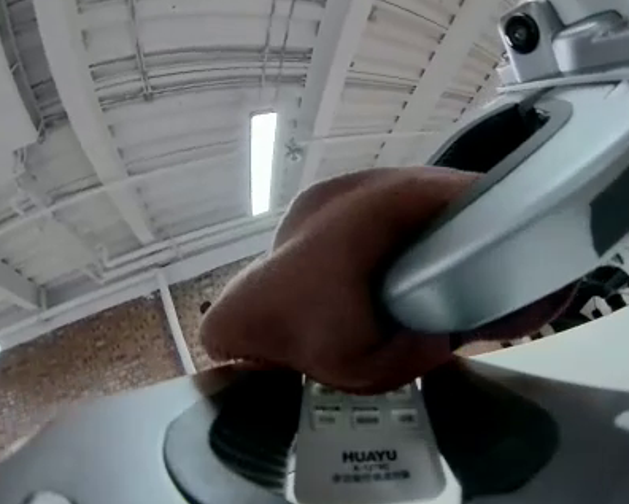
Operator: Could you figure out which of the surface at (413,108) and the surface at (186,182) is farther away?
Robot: The surface at (413,108)
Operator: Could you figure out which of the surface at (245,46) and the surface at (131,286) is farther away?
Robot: The surface at (131,286)
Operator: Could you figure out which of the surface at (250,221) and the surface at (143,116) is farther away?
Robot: The surface at (250,221)
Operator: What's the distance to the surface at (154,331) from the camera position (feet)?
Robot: Approx. 8.5 feet
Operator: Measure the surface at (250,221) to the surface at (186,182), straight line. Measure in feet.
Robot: Approx. 3.0 feet
